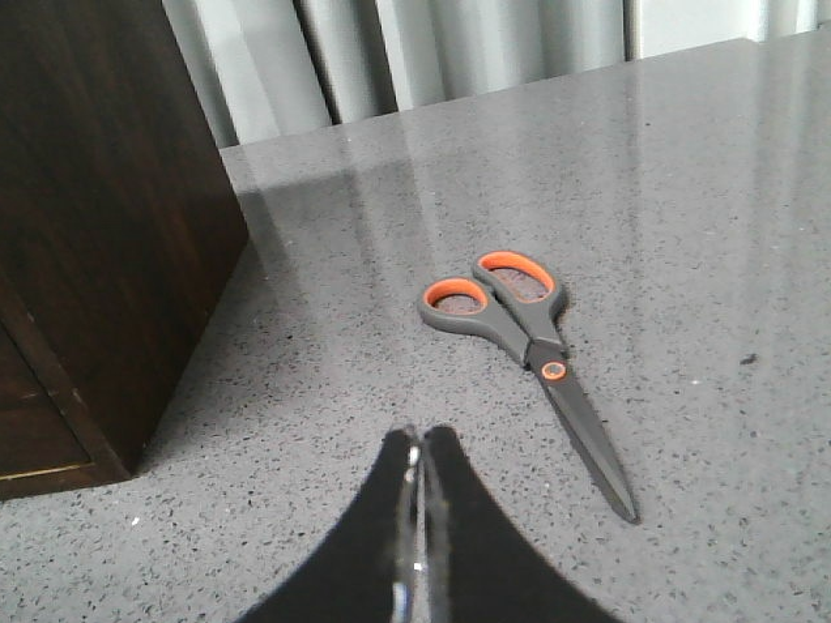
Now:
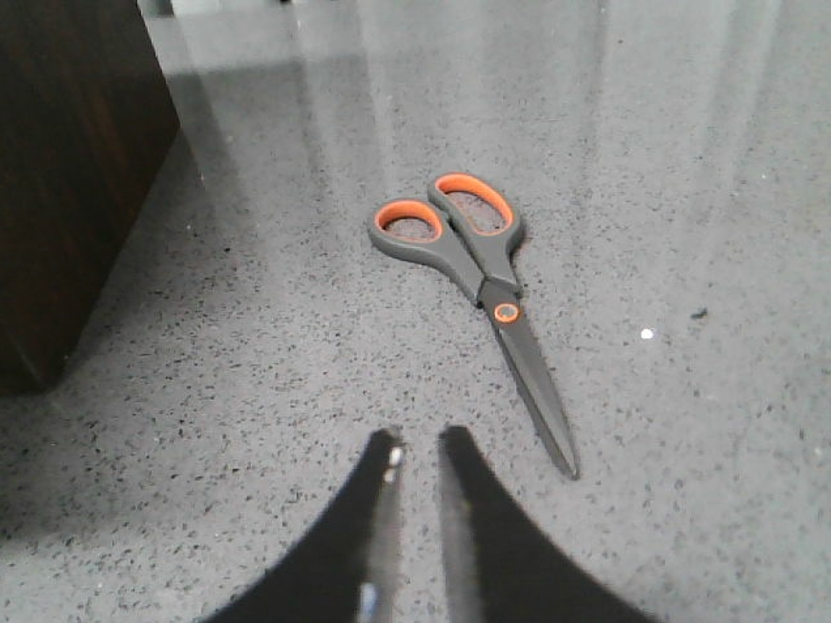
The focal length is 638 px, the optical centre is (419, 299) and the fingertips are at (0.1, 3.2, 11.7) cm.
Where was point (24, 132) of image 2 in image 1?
[114, 244]
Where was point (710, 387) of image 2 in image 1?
[766, 427]
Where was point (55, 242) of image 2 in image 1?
[138, 338]
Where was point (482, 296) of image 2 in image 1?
[528, 357]
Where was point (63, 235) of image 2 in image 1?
[145, 332]
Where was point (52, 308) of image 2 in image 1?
[135, 398]
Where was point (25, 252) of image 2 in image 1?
[112, 347]
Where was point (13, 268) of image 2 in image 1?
[101, 361]
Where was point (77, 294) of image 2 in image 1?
[156, 385]
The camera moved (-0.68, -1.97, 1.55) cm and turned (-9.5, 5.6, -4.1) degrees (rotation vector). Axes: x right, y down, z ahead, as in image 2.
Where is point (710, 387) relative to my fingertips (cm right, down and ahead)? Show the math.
Same point in image 1: (766, 427)
Lens distortion: small
Without the rotation = (766, 427) rotated by (9.5, -5.6, 4.1) degrees = (677, 337)
Shift in y = 337 - 387 = -50 px
Pixels from centre = 337 - 299 = 38 px
Depth = (focal length * move down - pixels from centre * move ahead) / shift = (638 * (-1.97) - 38 * 1.55) / (-50) = (-1256.86 - 58.9) / (-50) = -1315.76 / (-50) = 26.3 cm
Right of the camera = (x - centre x) * depth / focal length = (710 - 419) * 26.3 / 638 = 12.0 cm
Down from the camera = (y - centre y) * depth / focal length = (387 - 299) * 26.3 / 638 = 3.6 cm
Offset = (right, down, depth) - fingertips = (12.0, 3.6, 26.3) - (0.1, 3.2, 11.7) = (11.9, 0.4, 14.6) cm
Would the fingertips close on that exact spot? no
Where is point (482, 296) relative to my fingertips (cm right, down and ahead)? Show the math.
Same point in image 1: (528, 357)
Lens distortion: small
Without the rotation = (528, 357) rotated by (9.5, -5.6, 4.1) degrees = (464, 256)
Shift in y = 256 - 296 = -40 px
Pixels from centre = 256 - 299 = -43 px
Depth = (focal length * move down - pixels from centre * move ahead) / shift = (638 * (-1.97) - (-43) * 1.55) / (-40) = (-1256.86 - (-66.65)) / (-40) = -1190.21 / (-40) = 29.8 cm
Right of the camera = (x - centre x) * depth / focal length = (482 - 419) * 29.8 / 638 = 2.9 cm
Down from the camera = (y - centre y) * depth / focal length = (296 - 299) * 29.8 / 638 = -0.1 cm
Offset = (right, down, depth) - fingertips = (2.9, -0.1, 29.8) - (0.1, 3.2, 11.7) = (2.8, -3.3, 18.1) cm
Would the fingertips close on that exact spot? no
